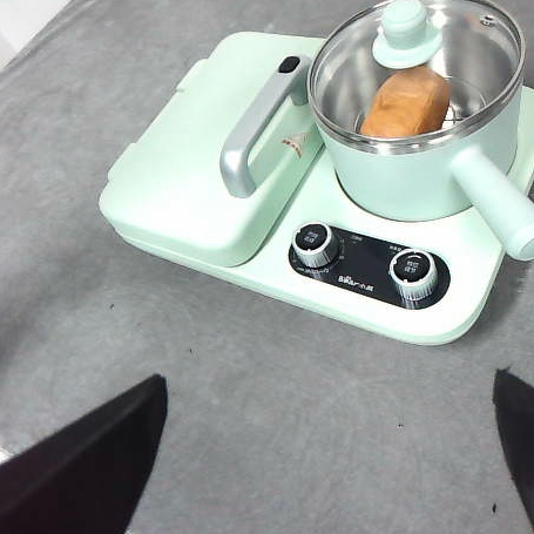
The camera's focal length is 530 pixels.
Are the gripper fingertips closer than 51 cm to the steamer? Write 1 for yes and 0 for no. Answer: 1
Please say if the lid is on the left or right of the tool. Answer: Right.
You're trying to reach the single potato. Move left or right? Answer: Right.
